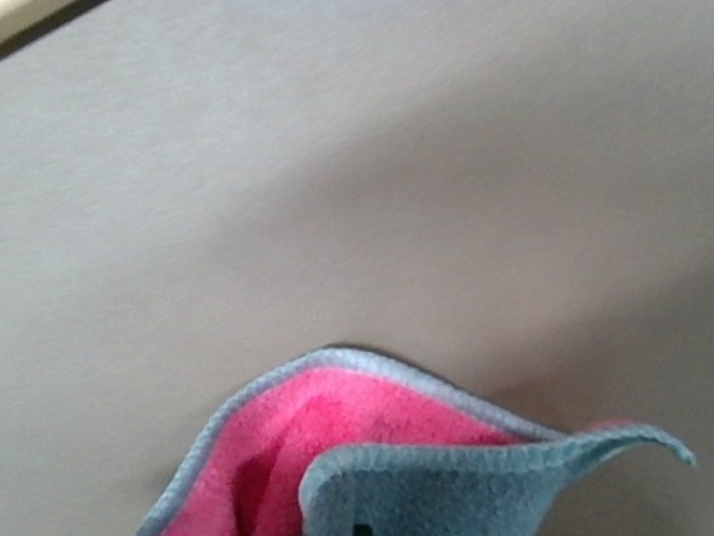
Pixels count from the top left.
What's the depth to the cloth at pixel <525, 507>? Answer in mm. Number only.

152

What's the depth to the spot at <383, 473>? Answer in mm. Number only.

141

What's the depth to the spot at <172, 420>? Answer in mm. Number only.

191

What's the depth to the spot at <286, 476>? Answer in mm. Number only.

168

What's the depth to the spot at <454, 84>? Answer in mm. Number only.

170

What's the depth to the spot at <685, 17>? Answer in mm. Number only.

163

